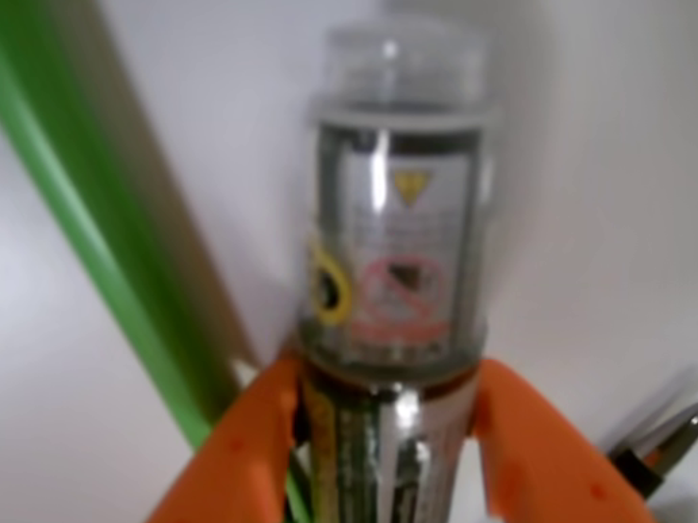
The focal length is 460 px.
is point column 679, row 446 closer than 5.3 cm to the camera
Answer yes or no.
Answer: no
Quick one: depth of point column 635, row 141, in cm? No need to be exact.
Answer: around 6 cm
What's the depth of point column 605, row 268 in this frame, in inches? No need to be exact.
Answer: around 3 in
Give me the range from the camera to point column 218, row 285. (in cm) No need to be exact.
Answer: around 6 cm
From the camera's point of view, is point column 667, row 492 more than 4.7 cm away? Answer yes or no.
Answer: yes
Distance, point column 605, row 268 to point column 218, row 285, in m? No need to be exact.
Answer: around 0.06 m
